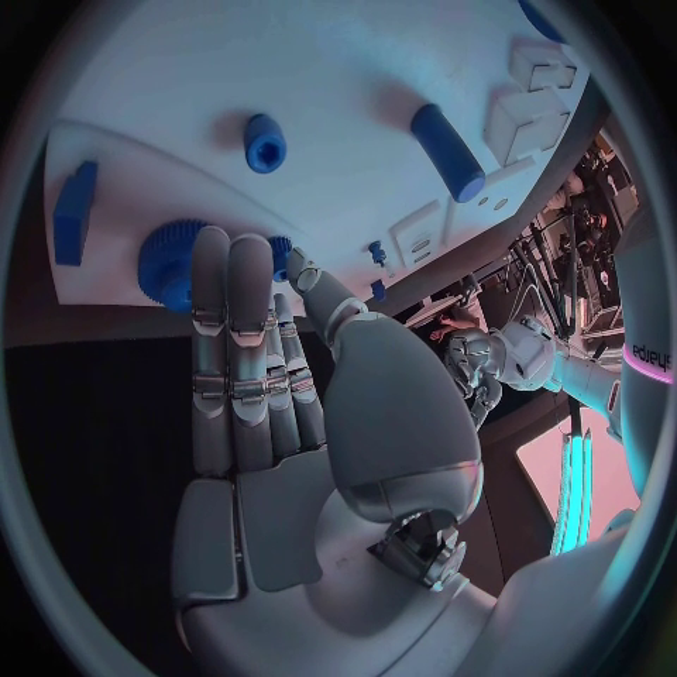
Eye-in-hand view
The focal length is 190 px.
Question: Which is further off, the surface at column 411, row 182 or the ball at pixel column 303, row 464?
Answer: not in view

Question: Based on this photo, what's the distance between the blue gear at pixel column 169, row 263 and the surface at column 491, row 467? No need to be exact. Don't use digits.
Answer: two thousand seven hundred seventy-three millimetres

